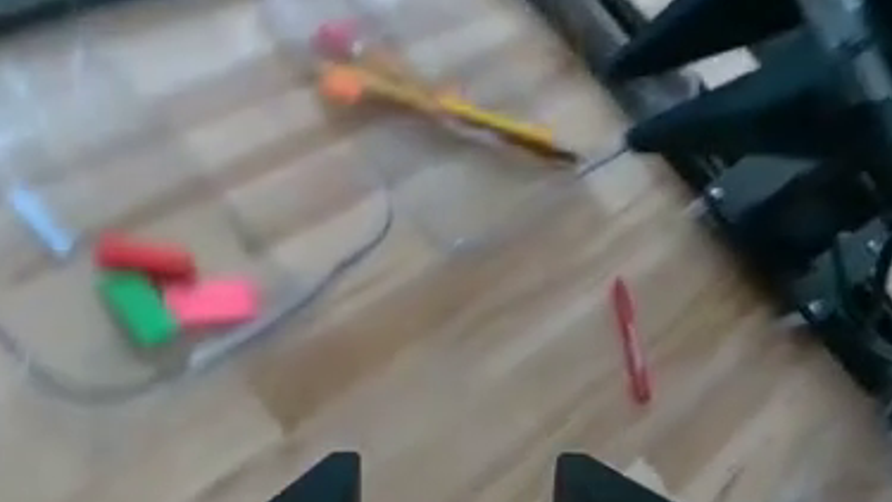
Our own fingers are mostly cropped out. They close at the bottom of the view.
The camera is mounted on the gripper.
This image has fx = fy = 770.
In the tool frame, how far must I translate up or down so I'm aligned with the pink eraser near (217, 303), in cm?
down by 5.4 cm
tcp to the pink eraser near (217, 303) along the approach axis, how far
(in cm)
28.9 cm
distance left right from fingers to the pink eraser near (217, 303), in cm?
left by 10.6 cm
